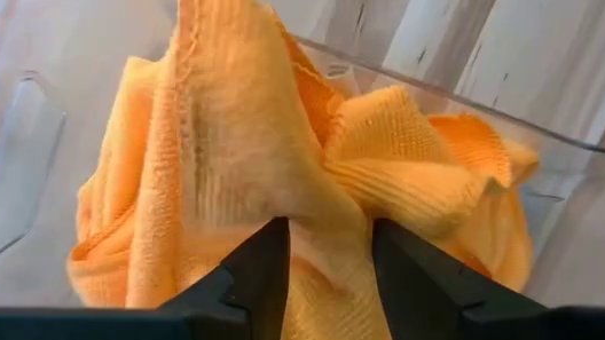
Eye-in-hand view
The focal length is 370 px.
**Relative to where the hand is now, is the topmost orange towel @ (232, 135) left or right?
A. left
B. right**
A

